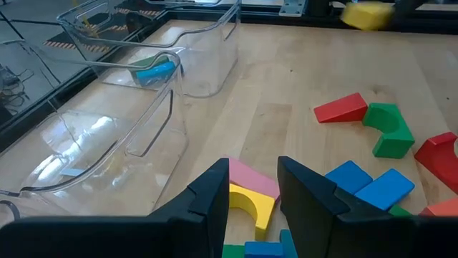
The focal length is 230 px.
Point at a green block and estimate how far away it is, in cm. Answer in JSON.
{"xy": [383, 118], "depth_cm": 27.2}
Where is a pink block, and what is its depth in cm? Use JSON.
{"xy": [245, 176], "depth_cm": 22.8}
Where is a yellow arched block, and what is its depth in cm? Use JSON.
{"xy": [255, 203], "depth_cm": 19.3}
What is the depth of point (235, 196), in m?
0.207
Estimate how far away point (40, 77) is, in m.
0.347
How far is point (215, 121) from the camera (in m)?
0.309
